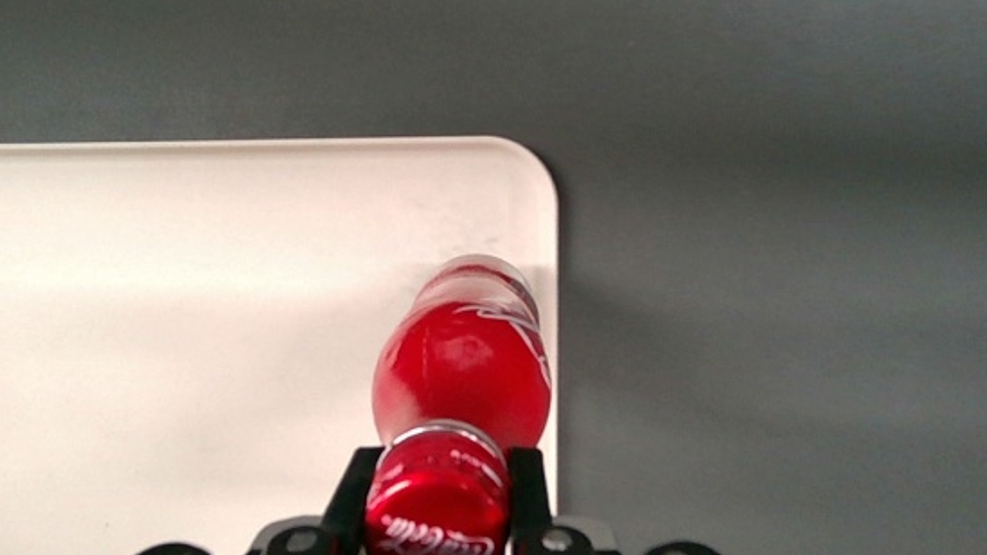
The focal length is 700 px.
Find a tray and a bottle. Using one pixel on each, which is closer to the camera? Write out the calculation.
Tray: pixel (142, 329), depth ≈ 35.1 cm
Bottle: pixel (462, 383), depth ≈ 17.2 cm
Compare the depths: 17.2 < 35.1
Answer: bottle
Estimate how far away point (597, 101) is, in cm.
33.1
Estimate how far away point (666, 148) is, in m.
0.330
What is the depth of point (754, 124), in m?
0.327
